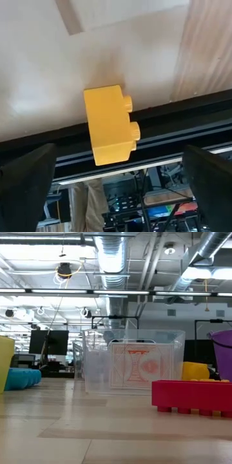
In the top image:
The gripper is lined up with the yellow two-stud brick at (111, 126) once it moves 0.2 in to the left and 0.6 in up.
